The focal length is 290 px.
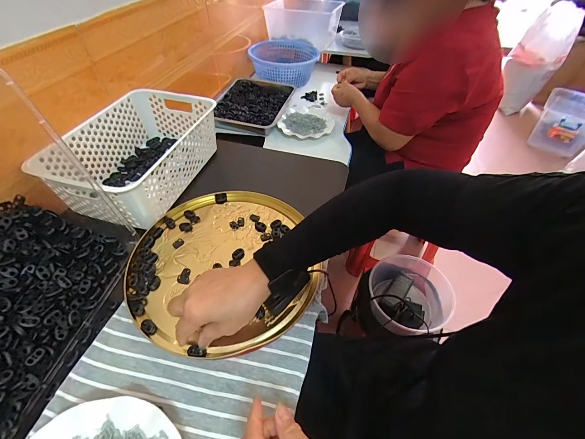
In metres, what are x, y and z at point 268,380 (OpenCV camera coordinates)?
(-0.029, 0.198, 0.355)

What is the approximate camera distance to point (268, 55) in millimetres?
1230

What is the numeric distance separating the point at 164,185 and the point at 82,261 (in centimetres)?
17.1

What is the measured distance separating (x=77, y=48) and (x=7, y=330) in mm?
472

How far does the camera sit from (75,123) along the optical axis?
0.531 m

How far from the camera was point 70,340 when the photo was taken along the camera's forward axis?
1.244ft

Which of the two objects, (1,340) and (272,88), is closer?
(1,340)

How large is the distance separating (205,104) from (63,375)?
1.719ft

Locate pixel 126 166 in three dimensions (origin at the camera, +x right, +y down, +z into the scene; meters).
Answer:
(-0.362, -0.114, 0.626)

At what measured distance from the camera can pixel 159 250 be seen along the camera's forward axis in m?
0.477

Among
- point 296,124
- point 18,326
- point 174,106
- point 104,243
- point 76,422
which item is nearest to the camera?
point 76,422

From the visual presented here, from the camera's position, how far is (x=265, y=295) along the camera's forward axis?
0.329m

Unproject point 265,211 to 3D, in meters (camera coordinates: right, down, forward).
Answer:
(-0.052, -0.016, 0.545)

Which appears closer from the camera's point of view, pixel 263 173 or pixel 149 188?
pixel 149 188

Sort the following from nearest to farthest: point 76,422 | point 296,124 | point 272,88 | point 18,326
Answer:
point 76,422
point 18,326
point 296,124
point 272,88

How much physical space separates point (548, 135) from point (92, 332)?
278.0 cm

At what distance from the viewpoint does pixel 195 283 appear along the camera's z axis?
0.343 meters

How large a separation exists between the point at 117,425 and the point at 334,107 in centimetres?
100.7

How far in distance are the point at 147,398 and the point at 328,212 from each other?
313mm

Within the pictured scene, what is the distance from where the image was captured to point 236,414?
331mm

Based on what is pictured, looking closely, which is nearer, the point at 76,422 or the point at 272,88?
the point at 76,422

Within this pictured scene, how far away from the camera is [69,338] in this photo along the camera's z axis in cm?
38.0

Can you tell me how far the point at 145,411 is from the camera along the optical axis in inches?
12.33
